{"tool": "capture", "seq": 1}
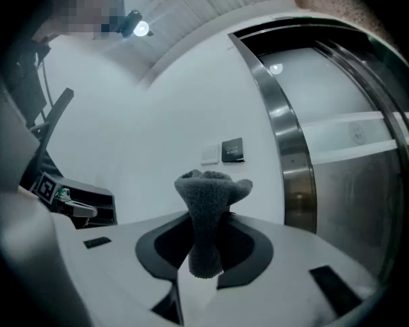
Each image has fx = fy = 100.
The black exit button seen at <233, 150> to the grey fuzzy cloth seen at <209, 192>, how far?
Straight-line distance, the black exit button seen at <233, 150> to the grey fuzzy cloth seen at <209, 192>: 0.305 m.
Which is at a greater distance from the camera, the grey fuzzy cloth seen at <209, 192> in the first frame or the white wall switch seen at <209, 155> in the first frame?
For the grey fuzzy cloth seen at <209, 192> in the first frame versus the white wall switch seen at <209, 155> in the first frame, the deeper object is the white wall switch.
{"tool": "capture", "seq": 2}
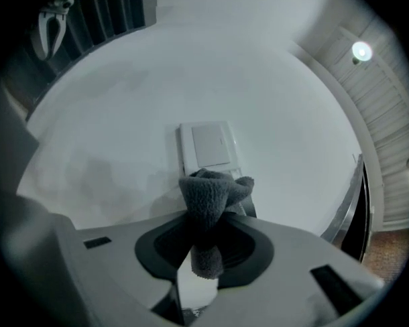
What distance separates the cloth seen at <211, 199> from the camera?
The scene depth at the cloth seen at <211, 199> is 0.077 m.
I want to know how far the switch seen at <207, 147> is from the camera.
The z-distance from the camera to the switch seen at <207, 147> is 0.135 m.
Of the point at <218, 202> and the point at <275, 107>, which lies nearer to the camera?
In the depth comparison of the point at <218, 202> and the point at <275, 107>, the closer one is the point at <218, 202>.
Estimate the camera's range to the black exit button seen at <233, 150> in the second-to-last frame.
From where the picture was taken, the black exit button seen at <233, 150> in the second-to-last frame is about 0.357 m away.
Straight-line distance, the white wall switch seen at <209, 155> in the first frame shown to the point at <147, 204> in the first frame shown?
The real-world distance between the white wall switch seen at <209, 155> in the first frame shown and the point at <147, 204> in the first frame shown is approximately 0.564 m.
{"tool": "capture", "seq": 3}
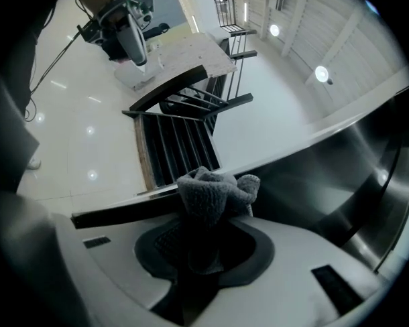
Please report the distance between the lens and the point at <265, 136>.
The picture puts the point at <265, 136> at a depth of 2.713 m.
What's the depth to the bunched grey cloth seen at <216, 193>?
The camera sees the bunched grey cloth seen at <216, 193> at a depth of 0.075 m.
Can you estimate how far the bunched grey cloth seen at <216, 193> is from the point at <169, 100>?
The direct distance between the point at <169, 100> and the bunched grey cloth seen at <216, 193> works out to 1.743 m.
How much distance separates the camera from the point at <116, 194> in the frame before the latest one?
The z-distance from the camera to the point at <116, 194> in the frame before the latest one is 0.105 m.
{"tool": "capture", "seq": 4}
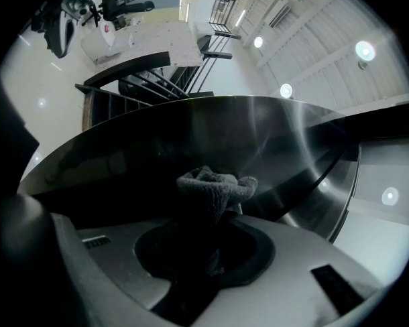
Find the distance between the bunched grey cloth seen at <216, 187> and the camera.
The distance between the lens and the bunched grey cloth seen at <216, 187> is 0.075 m.
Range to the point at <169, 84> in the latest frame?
The distance between the camera and the point at <169, 84> in the latest frame comes out to 1.392 m.
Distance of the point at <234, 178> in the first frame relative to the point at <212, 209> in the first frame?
The distance separating the point at <212, 209> in the first frame and the point at <234, 178> in the first frame is roughly 0.269 m.
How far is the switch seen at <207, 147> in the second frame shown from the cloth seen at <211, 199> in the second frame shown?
Measured point to point, the switch seen at <207, 147> in the second frame shown and the cloth seen at <211, 199> in the second frame shown are 0.077 m apart.
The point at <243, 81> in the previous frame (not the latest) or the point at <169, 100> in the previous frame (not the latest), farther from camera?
Measured from the camera, the farther of the point at <243, 81> in the previous frame (not the latest) and the point at <169, 100> in the previous frame (not the latest) is the point at <243, 81> in the previous frame (not the latest).
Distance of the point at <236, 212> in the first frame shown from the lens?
The camera sees the point at <236, 212> in the first frame shown at a depth of 0.293 m.
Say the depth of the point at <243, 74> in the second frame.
The point at <243, 74> in the second frame lies at roughly 0.216 m from the camera.
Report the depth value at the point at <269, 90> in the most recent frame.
The camera is separated from the point at <269, 90> in the most recent frame by 3.386 m.
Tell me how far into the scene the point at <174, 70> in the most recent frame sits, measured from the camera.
The scene depth at the point at <174, 70> in the most recent frame is 1.913 m.
